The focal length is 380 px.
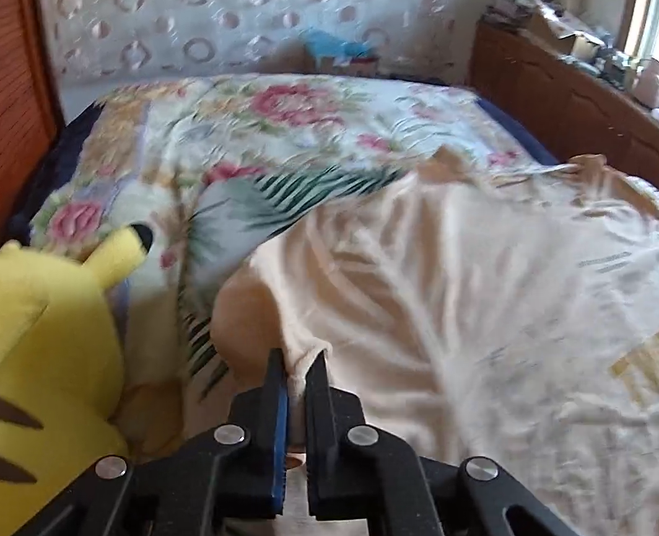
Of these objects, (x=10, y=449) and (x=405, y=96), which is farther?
(x=405, y=96)

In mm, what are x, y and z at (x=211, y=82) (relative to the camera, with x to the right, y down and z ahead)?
(-374, -605, 1104)

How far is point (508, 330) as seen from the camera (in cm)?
22.1

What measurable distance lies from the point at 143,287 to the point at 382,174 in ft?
1.17

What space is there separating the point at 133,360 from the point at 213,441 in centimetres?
40.4

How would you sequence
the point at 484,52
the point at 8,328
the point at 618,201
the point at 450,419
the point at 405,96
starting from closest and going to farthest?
the point at 450,419 < the point at 8,328 < the point at 618,201 < the point at 405,96 < the point at 484,52

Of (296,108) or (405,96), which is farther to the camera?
(405,96)

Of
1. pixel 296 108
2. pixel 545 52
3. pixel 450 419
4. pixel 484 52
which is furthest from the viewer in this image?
pixel 484 52

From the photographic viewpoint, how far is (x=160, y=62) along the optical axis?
5.048 ft

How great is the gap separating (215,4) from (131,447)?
1809 mm

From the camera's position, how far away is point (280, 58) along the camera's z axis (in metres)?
1.70

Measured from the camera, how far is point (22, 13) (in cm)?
54.8

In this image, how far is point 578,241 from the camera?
0.30m

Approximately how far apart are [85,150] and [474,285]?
2.803ft

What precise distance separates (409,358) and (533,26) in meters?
1.98

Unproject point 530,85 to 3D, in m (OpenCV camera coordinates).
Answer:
(1.011, -0.891, 1.552)

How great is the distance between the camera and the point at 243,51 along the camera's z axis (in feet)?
5.33

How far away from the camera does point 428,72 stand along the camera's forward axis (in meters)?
1.90

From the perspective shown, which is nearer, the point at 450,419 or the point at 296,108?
the point at 450,419

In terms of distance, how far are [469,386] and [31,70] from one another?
3.609ft

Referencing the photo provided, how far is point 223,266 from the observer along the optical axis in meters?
0.24

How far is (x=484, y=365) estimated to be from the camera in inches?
7.87

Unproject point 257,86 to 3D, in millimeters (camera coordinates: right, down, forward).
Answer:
(-221, -585, 1123)
